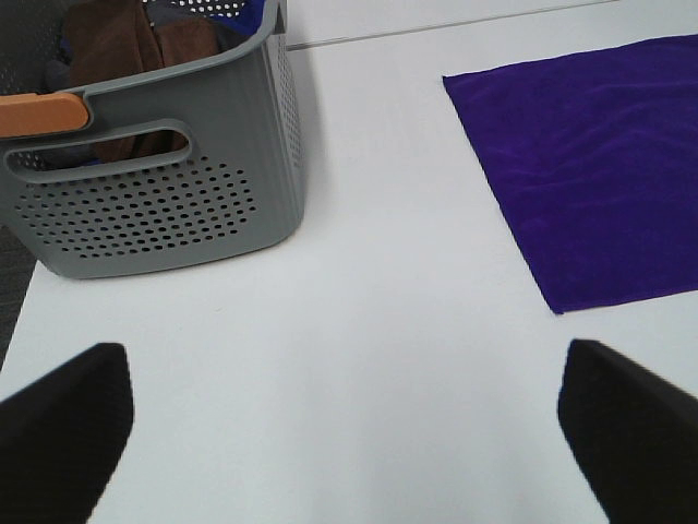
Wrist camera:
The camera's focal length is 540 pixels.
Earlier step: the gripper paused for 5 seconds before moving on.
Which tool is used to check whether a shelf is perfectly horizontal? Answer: A spirit level
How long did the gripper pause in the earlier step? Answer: The gripper paused for 5 seconds.
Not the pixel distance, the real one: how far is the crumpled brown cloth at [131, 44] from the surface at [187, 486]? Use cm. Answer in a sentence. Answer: I'd say 38.4 centimetres.
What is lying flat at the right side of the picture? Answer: It is a dark purple piece of cloth.
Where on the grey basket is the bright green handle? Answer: The handle on the front of the basket is orange, not green.
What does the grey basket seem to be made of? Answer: It seems to be made of plastic.
